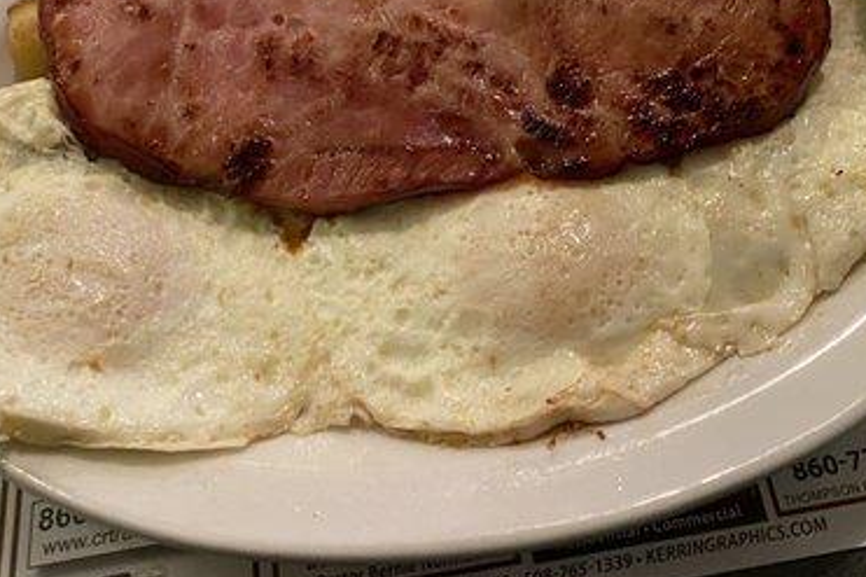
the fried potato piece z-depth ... 39.4 centimeters
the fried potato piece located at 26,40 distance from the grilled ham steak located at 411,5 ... 9.8 centimeters
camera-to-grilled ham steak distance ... 37.7 centimeters
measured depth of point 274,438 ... 34.2 centimeters
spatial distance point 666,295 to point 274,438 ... 9.0 centimeters
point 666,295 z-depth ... 34.9 centimeters
